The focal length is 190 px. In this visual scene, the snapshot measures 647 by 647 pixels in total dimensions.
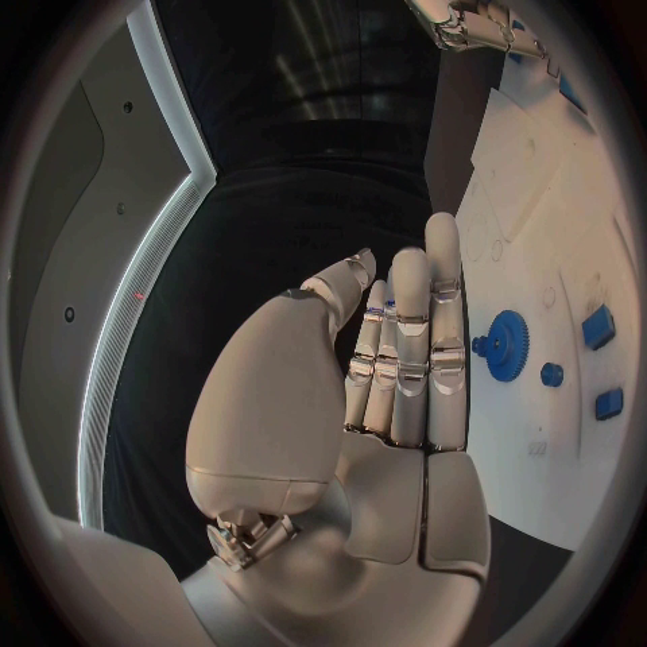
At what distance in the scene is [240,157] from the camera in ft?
3.871

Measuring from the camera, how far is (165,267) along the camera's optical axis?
1.038 meters

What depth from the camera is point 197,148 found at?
3.429 ft

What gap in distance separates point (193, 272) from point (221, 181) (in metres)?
0.831

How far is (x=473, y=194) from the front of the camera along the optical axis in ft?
0.712

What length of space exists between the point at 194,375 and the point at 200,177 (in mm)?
1363

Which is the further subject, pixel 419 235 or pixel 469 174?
pixel 419 235

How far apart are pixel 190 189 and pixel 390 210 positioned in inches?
60.92

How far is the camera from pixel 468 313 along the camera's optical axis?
0.233 meters

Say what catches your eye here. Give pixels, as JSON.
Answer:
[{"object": "board", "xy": [539, 243]}]

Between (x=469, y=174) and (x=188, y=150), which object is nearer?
(x=469, y=174)

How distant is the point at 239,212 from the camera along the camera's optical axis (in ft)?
3.437

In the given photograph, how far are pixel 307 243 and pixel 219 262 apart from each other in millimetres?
532

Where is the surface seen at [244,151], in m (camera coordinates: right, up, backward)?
(-0.651, 1.099, -1.136)

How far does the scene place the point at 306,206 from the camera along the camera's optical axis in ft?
3.095

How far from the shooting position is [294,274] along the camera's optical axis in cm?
80.9

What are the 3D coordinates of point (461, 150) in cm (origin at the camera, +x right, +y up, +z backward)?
(26.3, 27.1, -23.8)

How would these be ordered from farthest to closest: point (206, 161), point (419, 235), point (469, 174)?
1. point (206, 161)
2. point (419, 235)
3. point (469, 174)
